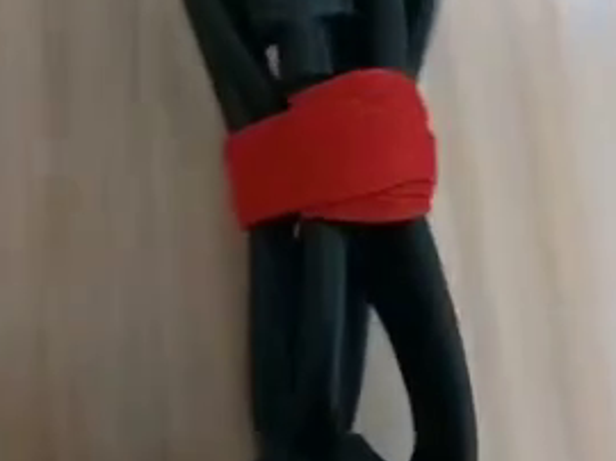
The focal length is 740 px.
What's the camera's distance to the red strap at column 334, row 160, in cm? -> It's 9.7 cm away.
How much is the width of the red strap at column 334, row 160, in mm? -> Around 18 mm, I'd say.
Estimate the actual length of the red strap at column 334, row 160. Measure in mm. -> 28 mm end to end.
